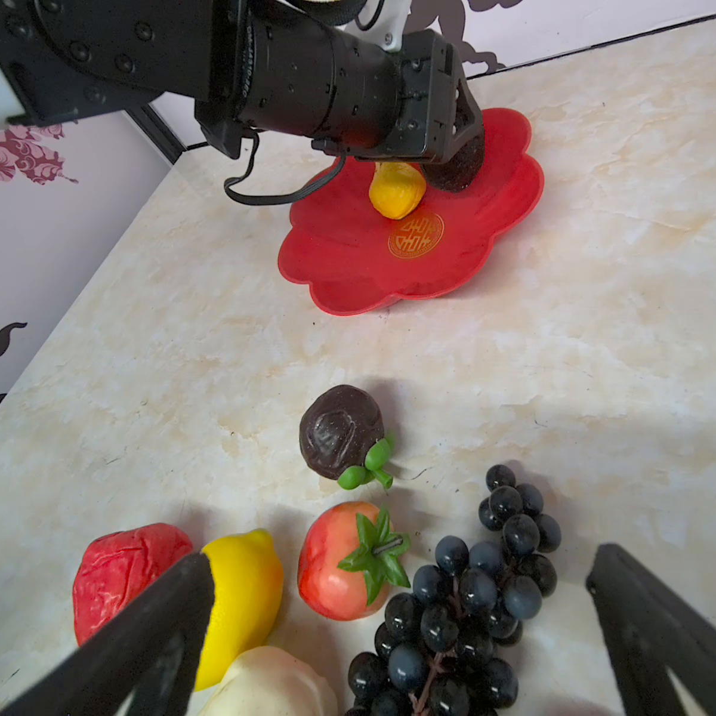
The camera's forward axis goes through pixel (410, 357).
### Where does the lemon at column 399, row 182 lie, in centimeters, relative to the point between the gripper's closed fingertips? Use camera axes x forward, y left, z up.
(30.3, 0.3, 20.0)

